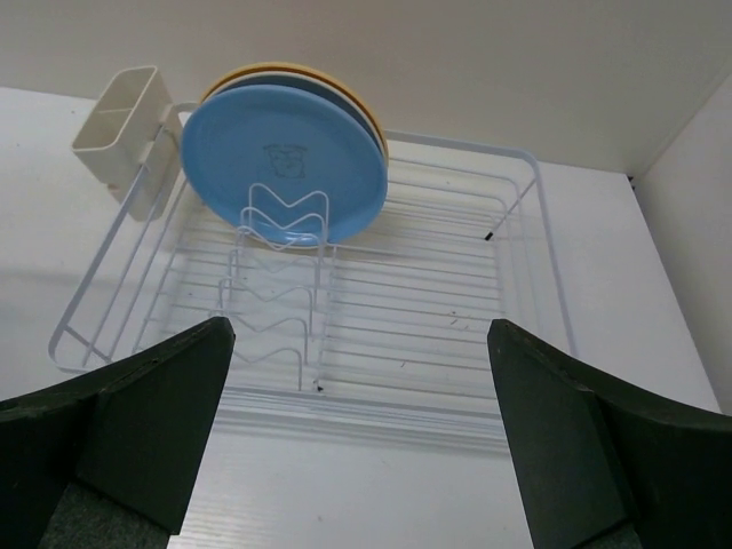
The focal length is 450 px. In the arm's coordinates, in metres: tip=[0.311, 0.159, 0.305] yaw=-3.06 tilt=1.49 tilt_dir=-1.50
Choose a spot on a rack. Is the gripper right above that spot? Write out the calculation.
Rack: at (361, 331)
Where the gripper would land: (338, 490)
Error right in the image ≈ 0.018 m
Error up in the image ≈ 0.156 m
Image right, in the arm's axes = (cos(yaw), sin(yaw)) = (cos(-3.06), sin(-3.06)) = (-0.997, -0.082)
Image up, in the arm's axes = (-sin(yaw), cos(yaw)) = (0.082, -0.997)
Move = error right * image right + error up * image up = 0.018 * (-0.997, -0.082) + 0.156 * (0.082, -0.997) = (-0.005, -0.157) m
New position = tip + move = (0.311, 0.159) + (-0.005, -0.157) = (0.306, 0.002) m
Distance to move = sqrt((-0.005)^2 + (-0.157)^2) = 0.157 m
Lined up (within 0.02 m)? 0.157 >= 0.02, so no
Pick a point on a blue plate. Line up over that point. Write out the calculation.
Blue plate: at (283, 137)
Where the gripper would land: (338, 490)
Error right in the image ≈ -0.069 m
Error up in the image ≈ 0.273 m
Image right, in the arm's axes = (cos(yaw), sin(yaw)) = (cos(-3.06), sin(-3.06)) = (-0.997, -0.082)
Image up, in the arm's axes = (-sin(yaw), cos(yaw)) = (0.082, -0.997)
Move = error right * image right + error up * image up = -0.069 * (-0.997, -0.082) + 0.273 * (0.082, -0.997) = (0.091, -0.267) m
New position = tip + move = (0.311, 0.159) + (0.091, -0.267) = (0.402, -0.108) m
Distance to move = sqrt(0.091^2 + (-0.267)^2) = 0.282 m
Already lined up (within 0.02 m)? 0.282 >= 0.02, so no
